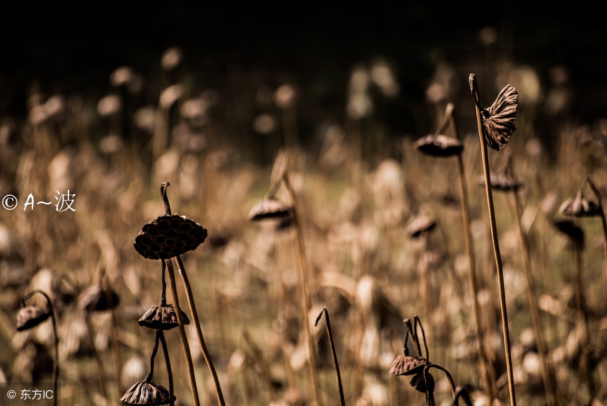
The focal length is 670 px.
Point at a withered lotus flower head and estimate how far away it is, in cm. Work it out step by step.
Location: (498, 115)
Endpoints: (473, 73), (501, 149)
Size in pixels = sqrt((501 - 473)^2 + (149 - 73)^2) = 81 px
Real size ≈ 10.2 cm
Distance = focal length * real size / size in pixels = 670 * 10.2 / 81 = 84.4 cm
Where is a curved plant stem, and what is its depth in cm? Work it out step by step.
Location: (471, 269)
Endpoints: (451, 108), (490, 402)
Size in pixels = sqrt((490 - 451)^2 + (402 - 108)^2) = 297 px
Real size ≈ 52.3 cm
Distance = focal length * real size / size in pixels = 670 * 52.3 / 297 = 118.0 cm
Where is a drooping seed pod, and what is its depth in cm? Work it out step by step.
Location: (169, 237)
Endpoints: (133, 244), (206, 230)
Size in pixels = sqrt((206 - 133)^2 + (244 - 230)^2) = 74 px
Real size ≈ 9.2 cm
Distance = focal length * real size / size in pixels = 670 * 9.2 / 74 = 83.3 cm
